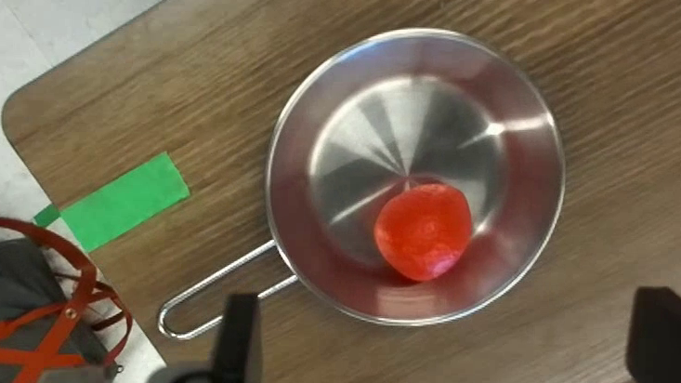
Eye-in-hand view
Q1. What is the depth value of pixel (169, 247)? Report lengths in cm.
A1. 34.8 cm

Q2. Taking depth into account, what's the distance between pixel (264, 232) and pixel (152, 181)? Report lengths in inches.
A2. 2.4 in

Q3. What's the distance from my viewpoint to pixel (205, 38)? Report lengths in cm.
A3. 32.8 cm

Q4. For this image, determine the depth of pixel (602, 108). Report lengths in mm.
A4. 348 mm

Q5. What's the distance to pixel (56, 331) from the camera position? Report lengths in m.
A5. 0.932 m

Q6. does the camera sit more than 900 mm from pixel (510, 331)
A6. No

